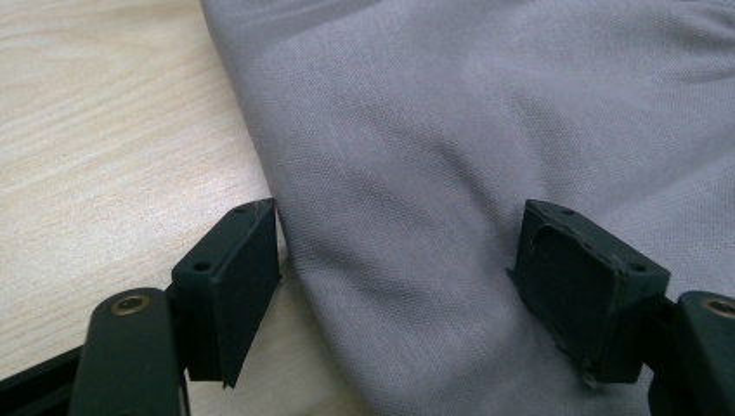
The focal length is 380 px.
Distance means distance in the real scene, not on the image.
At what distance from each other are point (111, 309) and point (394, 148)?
0.07 m

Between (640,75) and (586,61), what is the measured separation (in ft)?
0.06

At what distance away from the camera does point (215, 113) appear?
12.5 centimetres

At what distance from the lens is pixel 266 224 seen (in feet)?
0.28

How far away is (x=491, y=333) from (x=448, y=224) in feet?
0.09

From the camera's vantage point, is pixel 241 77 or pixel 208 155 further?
pixel 208 155

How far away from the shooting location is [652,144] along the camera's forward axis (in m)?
0.11

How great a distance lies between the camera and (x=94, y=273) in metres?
0.10

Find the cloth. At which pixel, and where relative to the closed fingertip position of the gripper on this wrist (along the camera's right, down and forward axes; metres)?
(486, 130), offset (0.023, -0.029, -0.011)

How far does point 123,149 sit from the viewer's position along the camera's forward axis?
118 millimetres

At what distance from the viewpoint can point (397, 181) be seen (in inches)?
3.68

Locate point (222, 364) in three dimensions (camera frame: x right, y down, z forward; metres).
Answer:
(-0.026, 0.028, 0.067)

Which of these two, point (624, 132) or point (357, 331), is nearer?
point (357, 331)

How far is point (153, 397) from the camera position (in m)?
0.05

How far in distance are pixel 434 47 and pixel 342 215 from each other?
0.197 feet

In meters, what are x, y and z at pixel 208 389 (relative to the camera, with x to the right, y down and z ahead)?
(-0.041, 0.046, 0.096)

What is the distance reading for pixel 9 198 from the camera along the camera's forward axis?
0.363 ft
